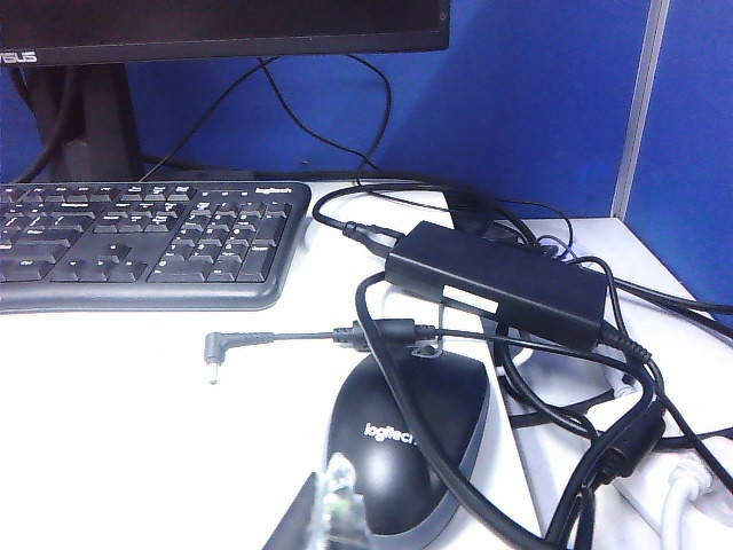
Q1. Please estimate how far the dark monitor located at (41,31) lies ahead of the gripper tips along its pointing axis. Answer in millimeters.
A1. It's 342mm.

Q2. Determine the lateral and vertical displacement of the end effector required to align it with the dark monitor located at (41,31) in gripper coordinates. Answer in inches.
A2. It's 9.3in left and 1.4in up in the gripper's frame.

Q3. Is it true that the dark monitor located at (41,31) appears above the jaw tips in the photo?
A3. Yes.

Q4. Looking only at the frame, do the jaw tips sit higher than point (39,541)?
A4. Yes.

